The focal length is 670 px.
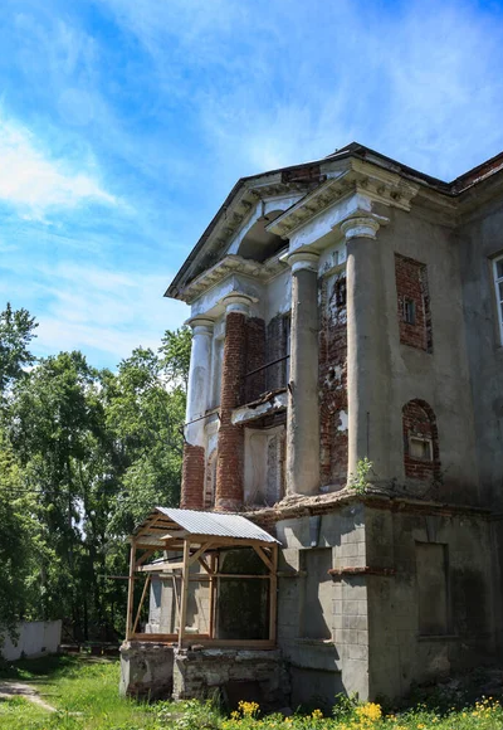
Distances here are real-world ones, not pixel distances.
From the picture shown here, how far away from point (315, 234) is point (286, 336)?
367 centimetres

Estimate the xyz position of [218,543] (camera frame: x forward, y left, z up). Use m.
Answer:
(14.27, 0.71, -3.77)

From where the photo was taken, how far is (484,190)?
16.3m

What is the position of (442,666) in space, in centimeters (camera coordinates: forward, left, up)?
(1295, -366, -579)

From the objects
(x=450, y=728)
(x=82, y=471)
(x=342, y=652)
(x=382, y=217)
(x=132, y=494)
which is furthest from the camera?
(x=82, y=471)

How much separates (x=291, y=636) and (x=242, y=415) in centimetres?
628

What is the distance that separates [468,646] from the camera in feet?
44.5

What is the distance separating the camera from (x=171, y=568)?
14.8 m

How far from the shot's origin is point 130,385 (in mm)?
35614

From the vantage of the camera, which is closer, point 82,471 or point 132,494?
point 132,494

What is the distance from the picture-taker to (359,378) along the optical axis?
45.8ft

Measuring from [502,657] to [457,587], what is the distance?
167cm

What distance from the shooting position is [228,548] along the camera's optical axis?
53.7 ft

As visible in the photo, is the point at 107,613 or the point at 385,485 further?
the point at 107,613

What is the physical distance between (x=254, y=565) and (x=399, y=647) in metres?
4.40

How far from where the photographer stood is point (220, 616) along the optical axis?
15.6 metres

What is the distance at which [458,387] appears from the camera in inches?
617

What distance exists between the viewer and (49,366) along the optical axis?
3909 cm

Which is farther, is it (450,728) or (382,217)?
(382,217)

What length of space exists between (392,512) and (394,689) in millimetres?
3135

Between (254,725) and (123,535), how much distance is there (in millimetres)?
25519

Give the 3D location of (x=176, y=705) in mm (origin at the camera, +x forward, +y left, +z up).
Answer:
(12415, 1383, -6288)

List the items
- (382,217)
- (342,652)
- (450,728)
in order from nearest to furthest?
(450,728) < (342,652) < (382,217)
